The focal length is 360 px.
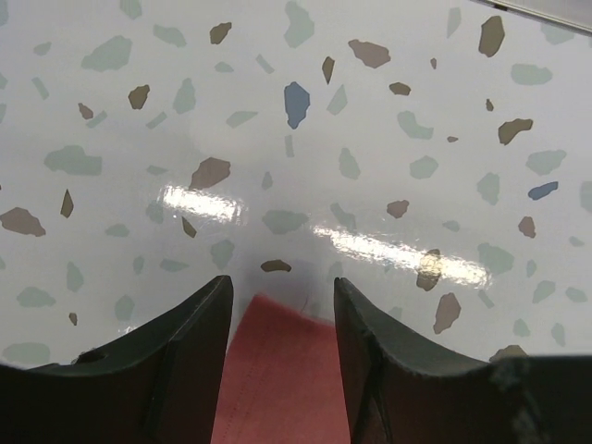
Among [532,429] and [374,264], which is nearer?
[532,429]

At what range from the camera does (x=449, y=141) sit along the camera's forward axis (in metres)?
0.175

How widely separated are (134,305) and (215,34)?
0.134m

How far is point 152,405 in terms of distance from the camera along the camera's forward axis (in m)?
0.067

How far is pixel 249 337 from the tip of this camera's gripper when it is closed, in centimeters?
4.1

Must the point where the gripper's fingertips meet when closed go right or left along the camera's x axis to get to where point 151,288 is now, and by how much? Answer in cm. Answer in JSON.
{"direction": "left", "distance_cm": 6.3}

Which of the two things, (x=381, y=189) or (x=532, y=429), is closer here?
(x=532, y=429)

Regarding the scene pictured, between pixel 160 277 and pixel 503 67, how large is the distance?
196 millimetres

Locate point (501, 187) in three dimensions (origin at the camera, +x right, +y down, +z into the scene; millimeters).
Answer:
(99, -19, 177)

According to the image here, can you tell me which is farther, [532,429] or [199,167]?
[199,167]

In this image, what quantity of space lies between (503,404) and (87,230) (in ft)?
0.592

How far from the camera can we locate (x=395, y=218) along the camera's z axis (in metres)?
0.174

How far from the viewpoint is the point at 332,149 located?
0.173 meters

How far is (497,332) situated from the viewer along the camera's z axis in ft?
0.581

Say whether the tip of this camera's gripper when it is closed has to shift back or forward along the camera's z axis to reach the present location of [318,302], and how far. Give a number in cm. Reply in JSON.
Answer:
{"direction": "forward", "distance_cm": 2.5}

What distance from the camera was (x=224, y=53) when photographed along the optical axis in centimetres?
17.0

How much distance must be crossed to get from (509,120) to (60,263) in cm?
22.7

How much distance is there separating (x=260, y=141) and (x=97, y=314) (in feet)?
0.368

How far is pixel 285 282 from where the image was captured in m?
0.172

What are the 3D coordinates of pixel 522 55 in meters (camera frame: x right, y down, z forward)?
(0.109, -0.084, 0.176)

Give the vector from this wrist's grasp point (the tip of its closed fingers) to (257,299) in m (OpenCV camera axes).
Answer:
(-0.013, 0.011, 0.024)

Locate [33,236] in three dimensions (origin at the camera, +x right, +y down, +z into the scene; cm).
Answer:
(-12.6, 0.5, 16.7)

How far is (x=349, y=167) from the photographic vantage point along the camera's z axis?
17.3cm

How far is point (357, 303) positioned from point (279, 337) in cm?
7.3

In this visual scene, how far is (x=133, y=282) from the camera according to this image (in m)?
0.169
